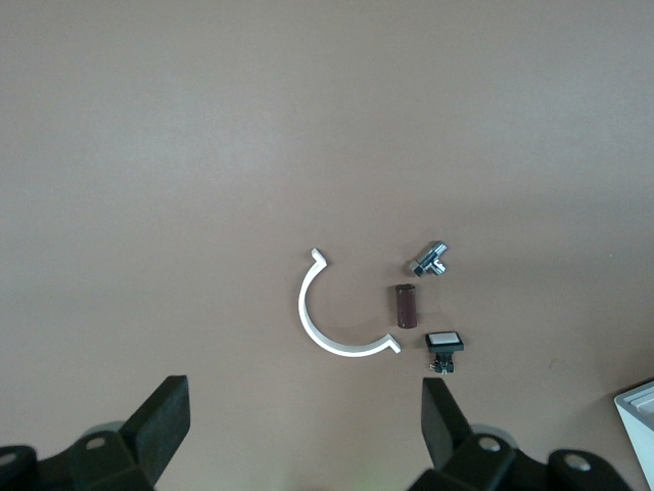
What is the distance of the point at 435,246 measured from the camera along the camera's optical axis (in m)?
0.572

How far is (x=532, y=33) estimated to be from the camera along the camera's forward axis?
525 millimetres

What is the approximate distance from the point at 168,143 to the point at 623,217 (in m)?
0.668

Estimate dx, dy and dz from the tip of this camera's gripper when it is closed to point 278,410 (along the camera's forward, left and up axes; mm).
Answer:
(482, 74, -201)

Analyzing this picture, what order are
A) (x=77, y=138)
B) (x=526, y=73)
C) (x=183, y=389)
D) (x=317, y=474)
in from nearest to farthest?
(x=183, y=389) → (x=526, y=73) → (x=77, y=138) → (x=317, y=474)

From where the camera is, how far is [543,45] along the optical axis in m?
0.528

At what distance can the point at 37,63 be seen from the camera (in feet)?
1.811

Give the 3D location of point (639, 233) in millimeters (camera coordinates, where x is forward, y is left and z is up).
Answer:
(573, -451, 24)

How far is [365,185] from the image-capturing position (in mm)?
572

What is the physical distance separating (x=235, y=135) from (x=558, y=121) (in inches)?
17.83

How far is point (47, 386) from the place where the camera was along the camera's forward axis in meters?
0.651

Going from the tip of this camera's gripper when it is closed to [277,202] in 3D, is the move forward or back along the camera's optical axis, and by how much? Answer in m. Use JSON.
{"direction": "forward", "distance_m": 0.416}

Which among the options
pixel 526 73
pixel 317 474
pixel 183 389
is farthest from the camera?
pixel 317 474

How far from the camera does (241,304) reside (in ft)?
2.010

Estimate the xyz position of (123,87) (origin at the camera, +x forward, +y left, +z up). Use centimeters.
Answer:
(55.5, 29.3, 22.9)

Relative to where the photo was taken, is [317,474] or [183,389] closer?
[183,389]

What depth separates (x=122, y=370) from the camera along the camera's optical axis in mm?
641

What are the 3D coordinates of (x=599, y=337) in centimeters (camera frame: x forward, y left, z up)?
(60.6, -41.5, -13.4)

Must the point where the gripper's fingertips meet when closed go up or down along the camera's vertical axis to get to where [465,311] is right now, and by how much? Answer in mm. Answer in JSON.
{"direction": "down", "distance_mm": 32}

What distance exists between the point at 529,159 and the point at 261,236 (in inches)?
15.83

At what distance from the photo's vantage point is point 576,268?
0.586 m

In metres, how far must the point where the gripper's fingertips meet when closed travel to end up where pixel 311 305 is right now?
0.446

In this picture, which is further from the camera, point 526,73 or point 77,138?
point 77,138

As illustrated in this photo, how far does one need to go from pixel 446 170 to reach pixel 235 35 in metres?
0.346

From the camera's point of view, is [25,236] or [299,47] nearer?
[299,47]

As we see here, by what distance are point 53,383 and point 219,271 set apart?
1.139ft

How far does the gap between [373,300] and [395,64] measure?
336 mm
